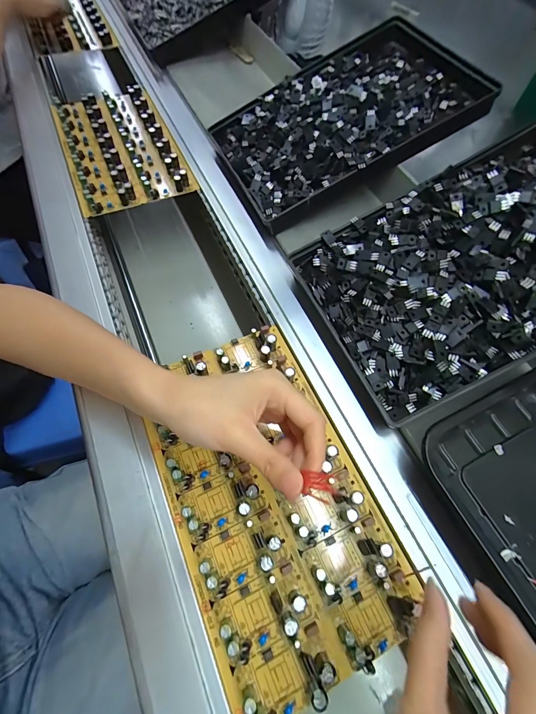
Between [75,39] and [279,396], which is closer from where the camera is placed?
[279,396]

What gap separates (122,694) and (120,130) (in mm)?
701

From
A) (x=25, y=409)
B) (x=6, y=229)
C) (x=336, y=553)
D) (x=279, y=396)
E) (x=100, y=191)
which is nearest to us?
(x=279, y=396)

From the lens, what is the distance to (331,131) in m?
0.351

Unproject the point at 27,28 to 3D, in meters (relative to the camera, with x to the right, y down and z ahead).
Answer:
(-0.439, -0.600, 0.574)

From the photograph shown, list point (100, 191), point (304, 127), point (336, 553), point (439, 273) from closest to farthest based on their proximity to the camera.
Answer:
point (336, 553) < point (439, 273) < point (304, 127) < point (100, 191)

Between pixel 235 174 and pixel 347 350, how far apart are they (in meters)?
0.267

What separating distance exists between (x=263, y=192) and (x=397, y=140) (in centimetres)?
15.5

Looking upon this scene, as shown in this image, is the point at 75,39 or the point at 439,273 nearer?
the point at 439,273

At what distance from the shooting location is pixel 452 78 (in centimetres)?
36.0

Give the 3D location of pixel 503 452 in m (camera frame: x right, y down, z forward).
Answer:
(0.196, 0.079, 0.262)

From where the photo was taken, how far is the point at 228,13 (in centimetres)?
50.9

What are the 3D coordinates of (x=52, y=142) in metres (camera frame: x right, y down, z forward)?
(-0.451, -0.448, 0.657)

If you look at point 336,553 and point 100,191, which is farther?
point 100,191

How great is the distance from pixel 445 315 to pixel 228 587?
10.65 inches

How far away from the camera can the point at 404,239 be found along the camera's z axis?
0.289 m

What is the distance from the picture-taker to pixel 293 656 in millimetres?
211

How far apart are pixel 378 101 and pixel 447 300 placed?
258 mm

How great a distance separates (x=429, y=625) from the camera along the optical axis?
0.500 ft

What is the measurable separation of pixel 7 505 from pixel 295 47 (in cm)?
89.2

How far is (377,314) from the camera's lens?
0.941ft

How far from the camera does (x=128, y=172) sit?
0.433m

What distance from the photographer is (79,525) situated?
36.9 cm
